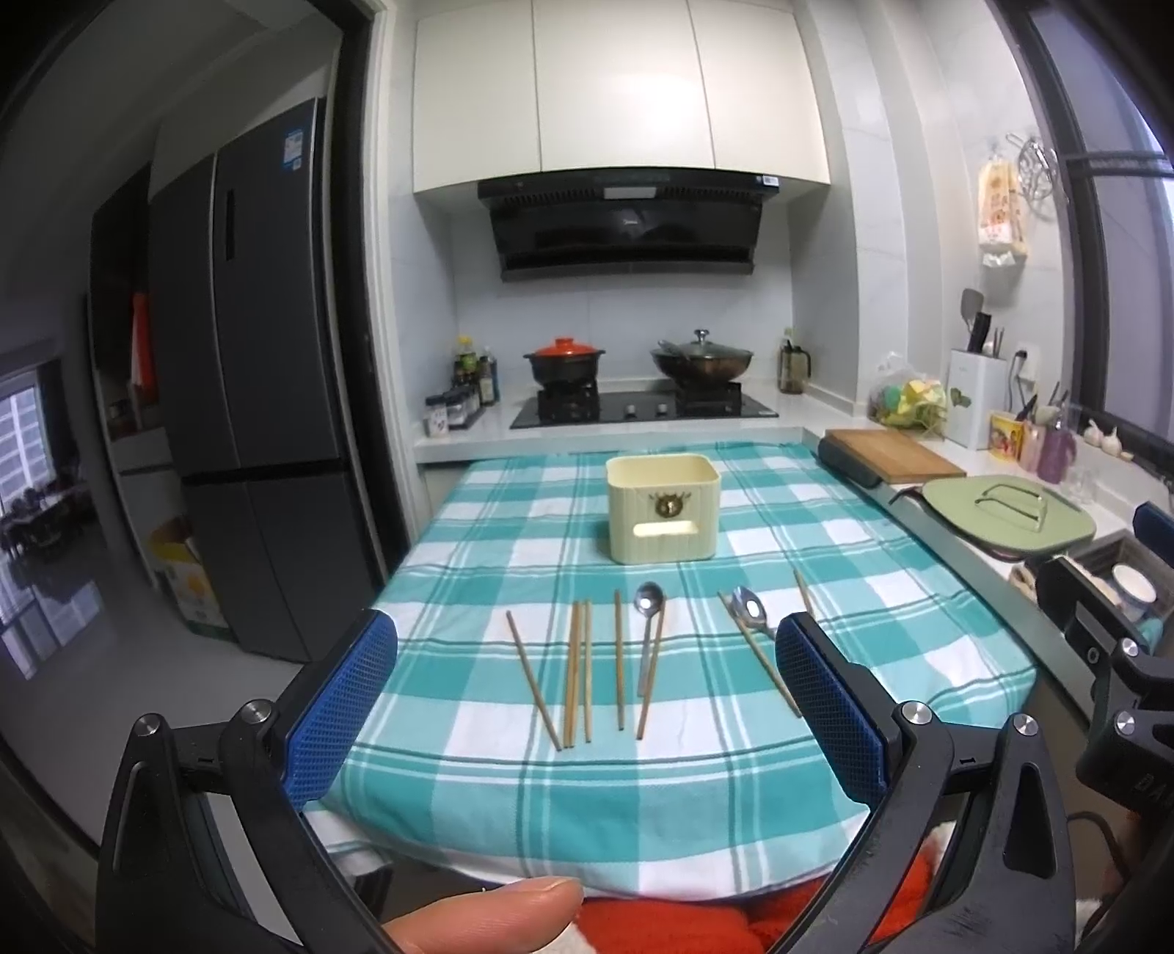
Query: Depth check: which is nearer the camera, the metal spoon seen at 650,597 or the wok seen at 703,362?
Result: The metal spoon.
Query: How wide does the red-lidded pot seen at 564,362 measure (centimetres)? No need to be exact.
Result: About 20 centimeters.
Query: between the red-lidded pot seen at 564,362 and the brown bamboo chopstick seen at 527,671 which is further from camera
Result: The red-lidded pot.
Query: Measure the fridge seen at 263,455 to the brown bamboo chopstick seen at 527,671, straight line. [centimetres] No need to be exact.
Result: About 113 centimeters.
